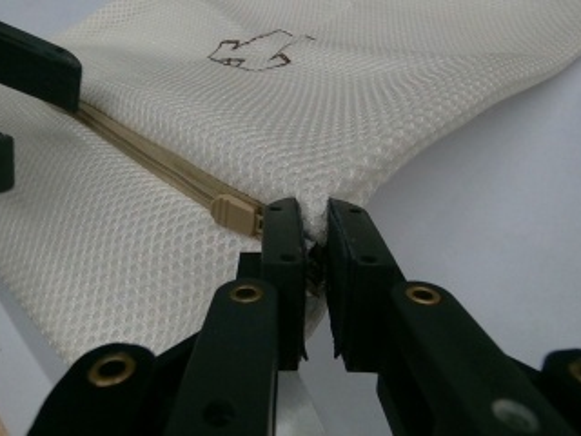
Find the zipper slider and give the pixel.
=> <235, 215>
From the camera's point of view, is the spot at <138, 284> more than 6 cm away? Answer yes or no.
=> Yes.
